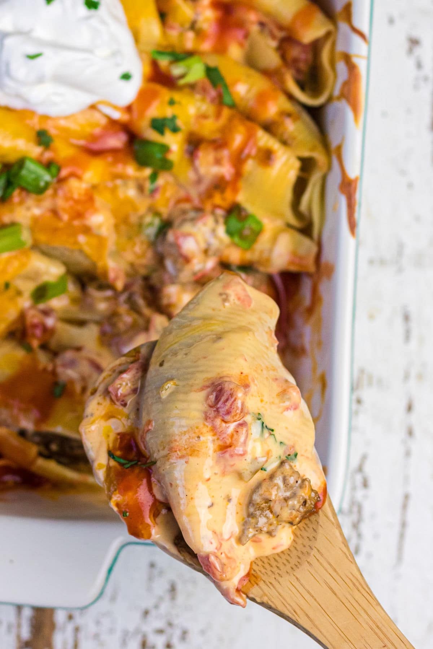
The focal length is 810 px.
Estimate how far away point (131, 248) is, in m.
0.34
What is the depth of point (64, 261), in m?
0.34
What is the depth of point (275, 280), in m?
0.35
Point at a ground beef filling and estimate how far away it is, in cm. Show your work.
Pixel: (278, 501)
Edges: (239, 539), (307, 477)
Span in the image = √((307 − 239)² + (539 − 477)²) = 92 px
Actual span ≈ 2.7 cm
Distance = focal length × actual span / span in the image = 810 × 2.7 / 92 = 23.8 cm
